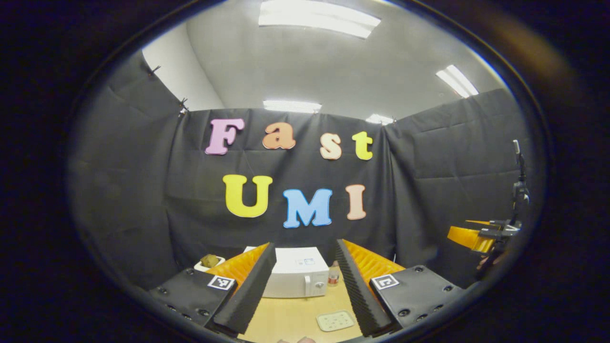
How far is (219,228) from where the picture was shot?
3.011ft

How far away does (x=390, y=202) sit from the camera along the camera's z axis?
3.922 feet

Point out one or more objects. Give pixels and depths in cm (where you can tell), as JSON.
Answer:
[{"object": "white microwave", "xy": [298, 278], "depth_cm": 54.2}, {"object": "wooden table", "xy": [291, 317]}]

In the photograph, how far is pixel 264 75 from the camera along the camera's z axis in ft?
7.16

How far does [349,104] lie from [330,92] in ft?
1.68

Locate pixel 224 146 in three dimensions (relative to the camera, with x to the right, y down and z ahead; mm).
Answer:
(-636, -242, 1052)

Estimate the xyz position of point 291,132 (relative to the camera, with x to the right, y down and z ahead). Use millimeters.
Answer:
(-117, -379, 1179)

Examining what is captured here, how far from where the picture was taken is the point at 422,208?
2.971ft

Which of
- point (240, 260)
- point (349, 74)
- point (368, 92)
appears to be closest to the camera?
point (240, 260)

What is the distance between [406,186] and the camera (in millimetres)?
1105

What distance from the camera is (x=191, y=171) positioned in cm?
92.8

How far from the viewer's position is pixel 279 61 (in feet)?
5.97

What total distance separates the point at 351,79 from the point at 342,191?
223.2 centimetres

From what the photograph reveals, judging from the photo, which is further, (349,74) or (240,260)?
(349,74)

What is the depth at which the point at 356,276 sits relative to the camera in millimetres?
72

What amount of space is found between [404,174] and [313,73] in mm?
2306

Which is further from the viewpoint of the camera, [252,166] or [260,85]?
[260,85]

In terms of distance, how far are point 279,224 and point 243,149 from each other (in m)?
0.70
